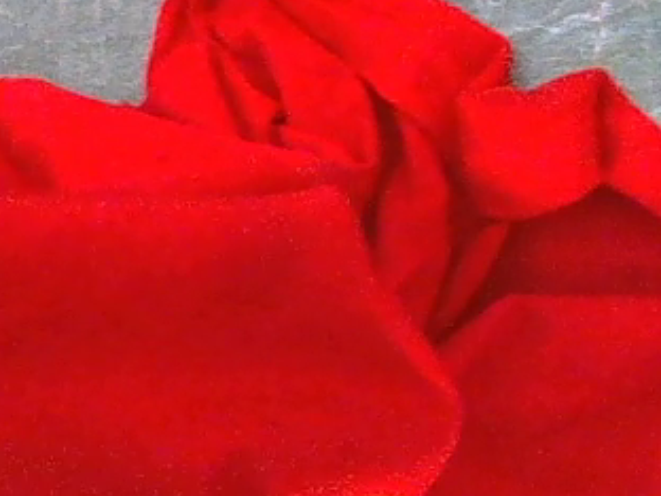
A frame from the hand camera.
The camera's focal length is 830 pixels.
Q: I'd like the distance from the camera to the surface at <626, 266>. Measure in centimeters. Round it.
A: 22 centimeters
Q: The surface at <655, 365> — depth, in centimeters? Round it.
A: 22 centimeters
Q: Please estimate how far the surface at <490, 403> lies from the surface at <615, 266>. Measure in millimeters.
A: 49 millimeters
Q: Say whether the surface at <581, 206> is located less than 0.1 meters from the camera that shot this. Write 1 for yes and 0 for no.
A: 0
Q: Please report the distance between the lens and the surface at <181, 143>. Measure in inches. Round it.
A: 10 inches
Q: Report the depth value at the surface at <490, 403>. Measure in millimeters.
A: 225 millimeters
